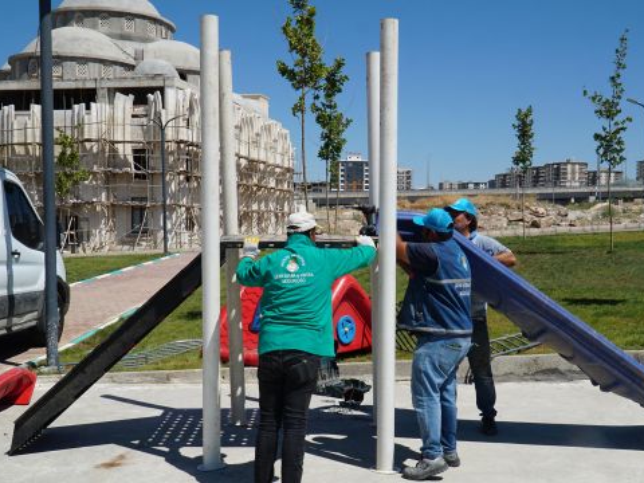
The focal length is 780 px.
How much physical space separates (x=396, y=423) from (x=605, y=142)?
76.4ft

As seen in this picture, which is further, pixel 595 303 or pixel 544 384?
pixel 595 303

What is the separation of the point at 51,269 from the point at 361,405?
4.20 m

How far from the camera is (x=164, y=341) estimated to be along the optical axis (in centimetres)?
1100

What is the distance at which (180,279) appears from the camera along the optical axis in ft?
19.7

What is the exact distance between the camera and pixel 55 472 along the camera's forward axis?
5.72 metres

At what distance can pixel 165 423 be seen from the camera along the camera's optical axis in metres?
7.06

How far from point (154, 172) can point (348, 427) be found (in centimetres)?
3823

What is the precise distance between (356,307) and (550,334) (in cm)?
369

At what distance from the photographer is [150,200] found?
43814 mm

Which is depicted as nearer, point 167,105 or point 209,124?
point 209,124

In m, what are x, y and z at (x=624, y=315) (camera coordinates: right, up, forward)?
(4.57, -1.12, 11.60)

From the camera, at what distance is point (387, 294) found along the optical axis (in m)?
5.56

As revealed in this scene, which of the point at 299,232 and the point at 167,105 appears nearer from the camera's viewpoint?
the point at 299,232

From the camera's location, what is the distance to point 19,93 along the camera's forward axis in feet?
173

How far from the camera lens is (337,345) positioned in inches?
365

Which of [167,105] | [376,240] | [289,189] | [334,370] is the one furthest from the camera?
[289,189]

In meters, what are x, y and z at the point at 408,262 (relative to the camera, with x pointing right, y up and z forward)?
(0.62, -0.15, 5.50)

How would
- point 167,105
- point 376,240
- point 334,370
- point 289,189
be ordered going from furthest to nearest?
point 289,189 → point 167,105 → point 334,370 → point 376,240

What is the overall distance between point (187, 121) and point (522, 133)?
60.9 feet

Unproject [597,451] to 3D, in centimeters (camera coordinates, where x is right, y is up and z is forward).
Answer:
(214, -163, 599)

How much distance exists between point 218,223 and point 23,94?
51.7 metres

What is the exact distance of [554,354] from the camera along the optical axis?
28.7 feet
